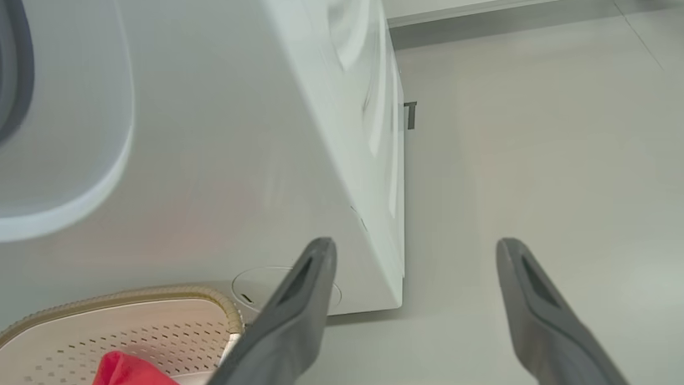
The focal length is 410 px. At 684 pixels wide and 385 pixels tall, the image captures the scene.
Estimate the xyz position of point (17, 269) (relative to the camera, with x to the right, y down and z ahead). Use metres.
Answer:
(-0.278, 0.067, 0.381)

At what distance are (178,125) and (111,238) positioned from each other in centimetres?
13.8

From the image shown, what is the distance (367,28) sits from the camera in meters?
0.458

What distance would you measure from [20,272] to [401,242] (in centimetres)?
35.1

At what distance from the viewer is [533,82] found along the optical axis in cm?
65.6

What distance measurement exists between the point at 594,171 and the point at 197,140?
0.459m

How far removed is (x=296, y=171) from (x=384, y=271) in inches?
5.17

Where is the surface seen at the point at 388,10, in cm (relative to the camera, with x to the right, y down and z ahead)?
(8.5, -31.9, 76.5)

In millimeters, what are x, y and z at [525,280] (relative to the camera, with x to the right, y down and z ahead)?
(41, 20, 87)

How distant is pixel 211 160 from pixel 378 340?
9.66 inches

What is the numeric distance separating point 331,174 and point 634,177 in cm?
40.4

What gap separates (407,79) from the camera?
2.512ft

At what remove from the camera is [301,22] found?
23.9 centimetres

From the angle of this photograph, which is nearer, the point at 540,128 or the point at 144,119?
the point at 144,119

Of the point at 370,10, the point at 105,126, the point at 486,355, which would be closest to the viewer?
the point at 105,126

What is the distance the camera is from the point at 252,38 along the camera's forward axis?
225 mm

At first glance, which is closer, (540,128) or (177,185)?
(177,185)

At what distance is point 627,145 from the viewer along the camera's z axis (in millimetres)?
502

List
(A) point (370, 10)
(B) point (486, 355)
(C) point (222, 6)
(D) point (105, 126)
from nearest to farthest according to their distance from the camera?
(C) point (222, 6) → (D) point (105, 126) → (B) point (486, 355) → (A) point (370, 10)

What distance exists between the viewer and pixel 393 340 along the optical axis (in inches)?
15.91

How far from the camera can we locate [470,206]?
508mm

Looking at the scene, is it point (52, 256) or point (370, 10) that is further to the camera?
point (370, 10)

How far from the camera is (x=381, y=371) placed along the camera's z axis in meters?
0.384
